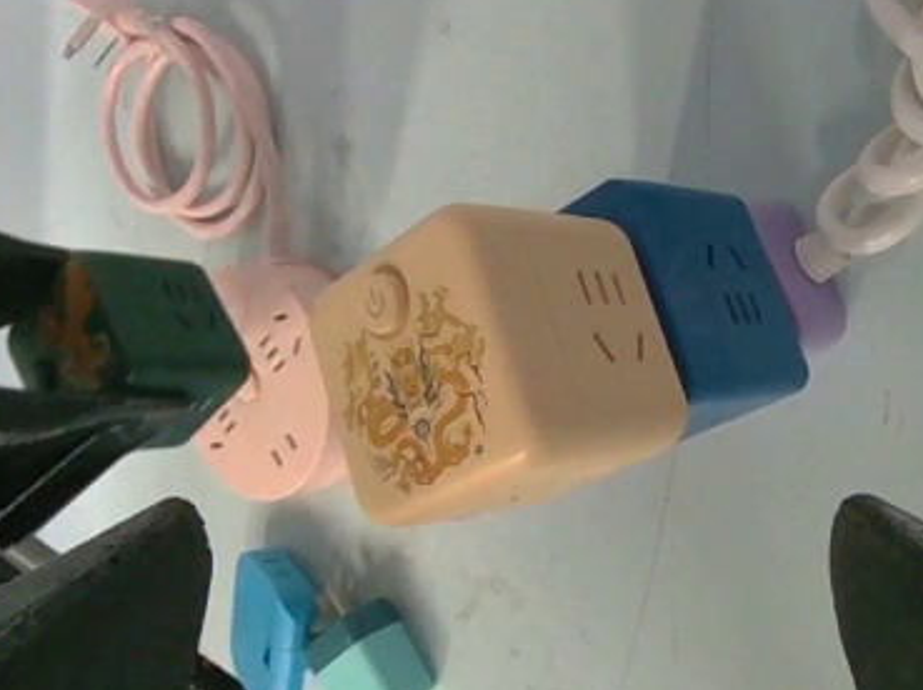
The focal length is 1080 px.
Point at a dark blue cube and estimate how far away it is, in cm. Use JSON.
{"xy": [711, 283], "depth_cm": 27.0}
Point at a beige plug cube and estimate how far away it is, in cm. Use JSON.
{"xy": [484, 333], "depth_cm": 20.9}
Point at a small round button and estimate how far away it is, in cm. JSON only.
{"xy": [388, 286], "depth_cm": 22.2}
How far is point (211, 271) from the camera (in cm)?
45.8
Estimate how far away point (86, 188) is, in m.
0.559
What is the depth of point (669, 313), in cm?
25.2
